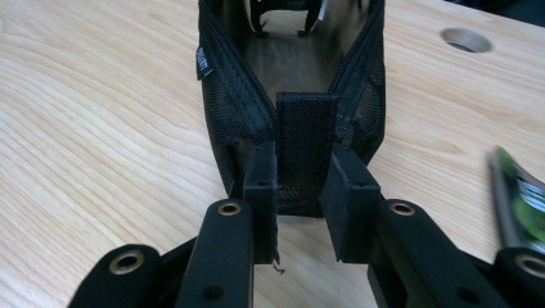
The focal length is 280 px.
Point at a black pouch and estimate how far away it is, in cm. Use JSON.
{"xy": [273, 53], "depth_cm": 24.6}
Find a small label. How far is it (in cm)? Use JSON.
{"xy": [205, 69], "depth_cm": 11.7}
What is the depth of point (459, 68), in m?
0.251
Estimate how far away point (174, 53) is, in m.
0.246
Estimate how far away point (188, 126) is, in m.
0.191
